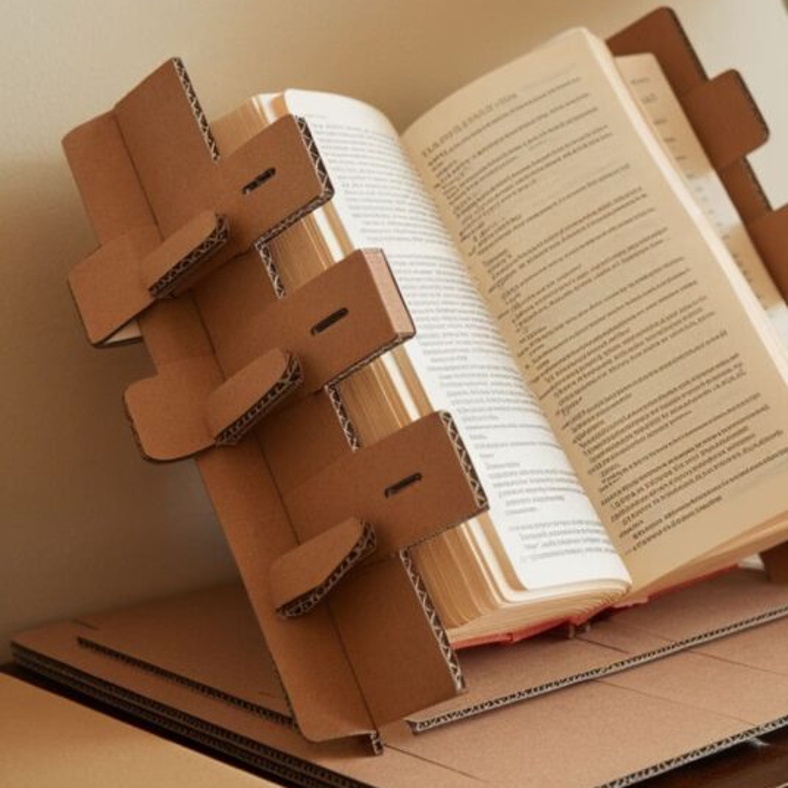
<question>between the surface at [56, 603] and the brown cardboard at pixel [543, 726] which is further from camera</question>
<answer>The surface at [56, 603]</answer>
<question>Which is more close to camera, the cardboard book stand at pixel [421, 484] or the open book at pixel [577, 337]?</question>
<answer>The cardboard book stand</answer>
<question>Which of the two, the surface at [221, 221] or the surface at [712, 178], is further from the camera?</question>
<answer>The surface at [712, 178]</answer>
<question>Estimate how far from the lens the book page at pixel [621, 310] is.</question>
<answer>About 933 mm</answer>
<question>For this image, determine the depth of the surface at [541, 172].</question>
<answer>About 955 mm</answer>
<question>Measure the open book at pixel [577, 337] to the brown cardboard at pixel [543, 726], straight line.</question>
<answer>About 181 mm</answer>
